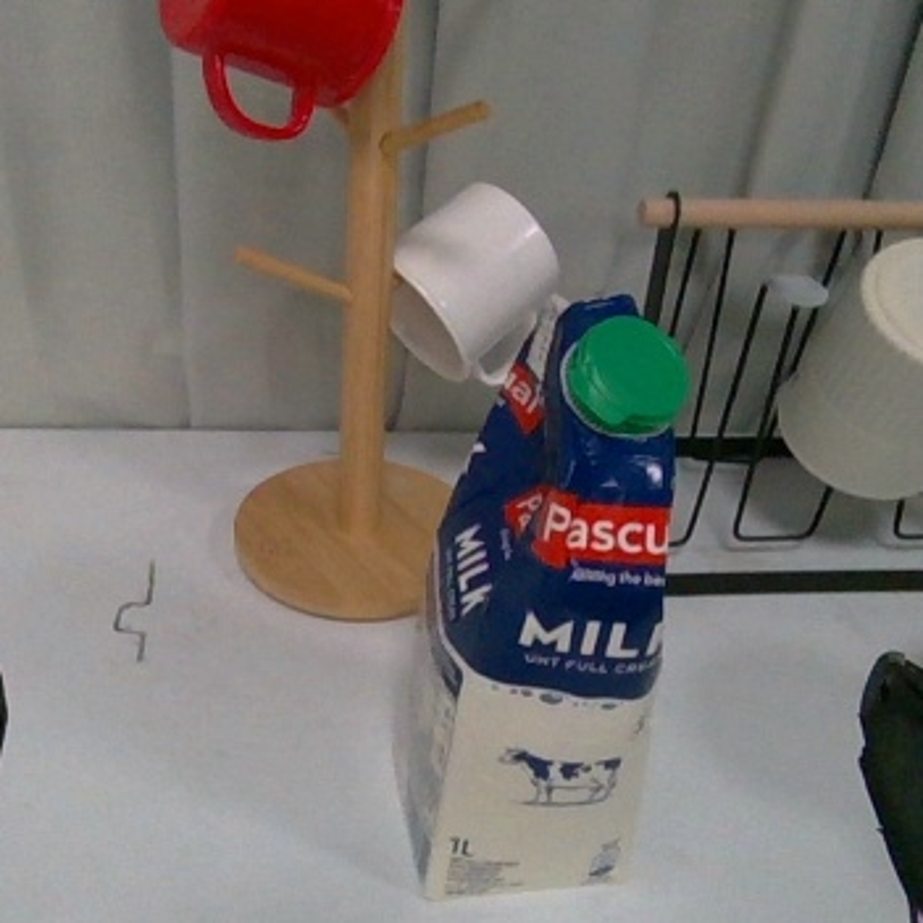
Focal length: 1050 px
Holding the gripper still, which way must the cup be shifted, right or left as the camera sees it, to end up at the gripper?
left
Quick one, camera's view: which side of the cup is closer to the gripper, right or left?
left
